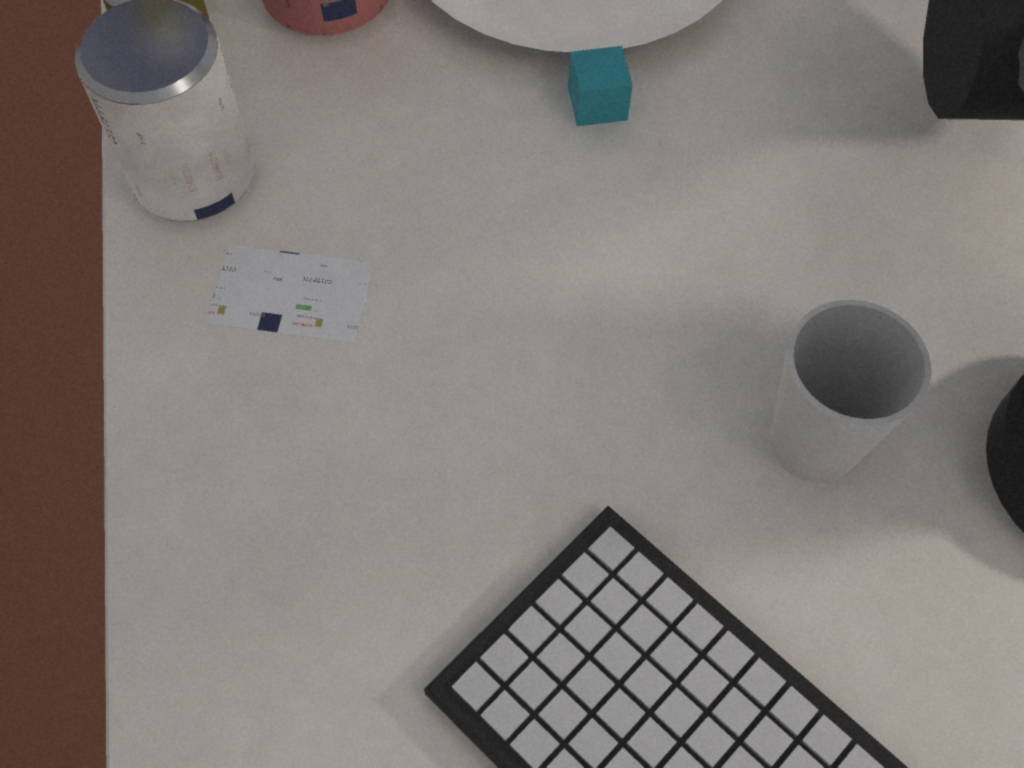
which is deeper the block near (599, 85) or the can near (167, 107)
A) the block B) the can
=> A
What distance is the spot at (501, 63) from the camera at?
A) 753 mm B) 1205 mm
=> A
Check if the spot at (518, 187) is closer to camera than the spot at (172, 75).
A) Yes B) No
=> B
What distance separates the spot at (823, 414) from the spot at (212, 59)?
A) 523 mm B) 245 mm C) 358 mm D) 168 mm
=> C
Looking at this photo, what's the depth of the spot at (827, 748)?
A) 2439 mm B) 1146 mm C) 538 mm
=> C
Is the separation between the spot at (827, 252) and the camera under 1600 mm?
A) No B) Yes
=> B
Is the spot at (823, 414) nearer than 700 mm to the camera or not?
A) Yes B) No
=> A
